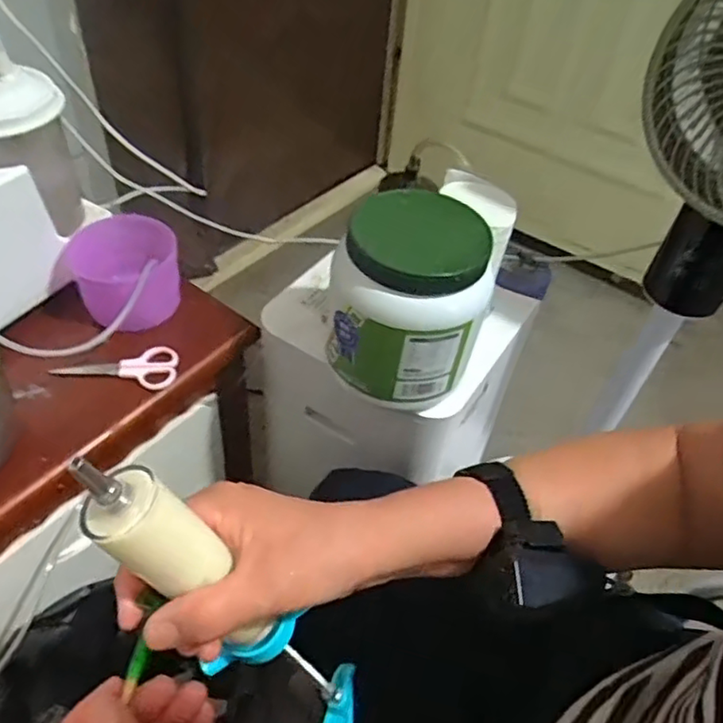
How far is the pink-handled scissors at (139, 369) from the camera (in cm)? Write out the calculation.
Edges: (51, 374), (171, 348)
Actual size across the view ≈ 12.4 cm
Apparent size = sqrt((171 - 51)^2 + (374 - 348)^2) = 123 px
Focal length ≈ 630 px
Distance = focal length * actual size / apparent size = 630 * 12.4 / 123 = 63.5 cm
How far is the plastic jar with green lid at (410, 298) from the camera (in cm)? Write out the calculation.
Edges: (410, 188), (410, 410)
Actual size across the view ≈ 19.2 cm
Apparent size = 410 - 188 = 222 px
Distance = focal length * actual size / apparent size = 630 * 19.2 / 222 = 54.5 cm
